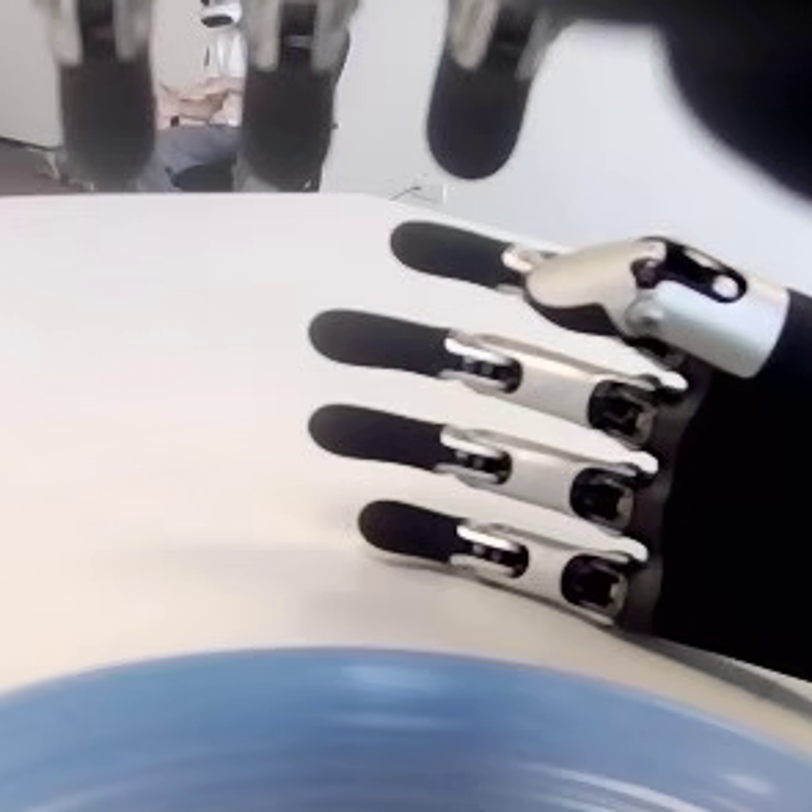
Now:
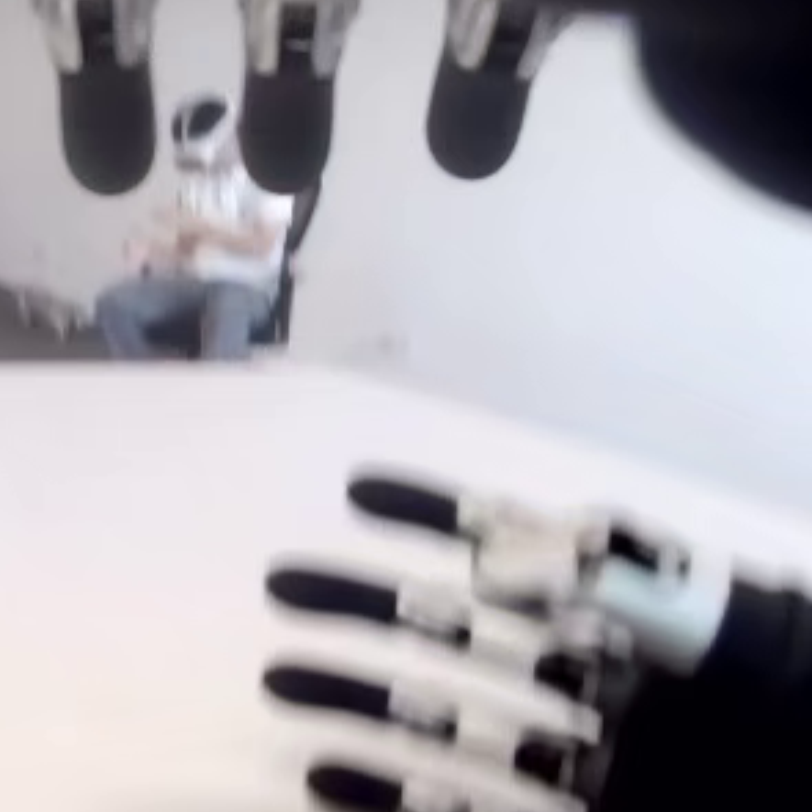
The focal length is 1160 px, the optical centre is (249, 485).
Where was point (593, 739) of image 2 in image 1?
[650, 469]
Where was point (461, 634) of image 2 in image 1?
[508, 361]
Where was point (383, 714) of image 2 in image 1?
[436, 453]
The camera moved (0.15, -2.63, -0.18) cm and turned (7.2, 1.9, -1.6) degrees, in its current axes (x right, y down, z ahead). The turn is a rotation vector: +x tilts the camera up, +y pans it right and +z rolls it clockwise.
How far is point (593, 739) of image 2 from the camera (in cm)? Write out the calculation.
Match in image 1: (650, 469)
Lens distortion: too large to triangulate
Depth ≈ 21.4 cm
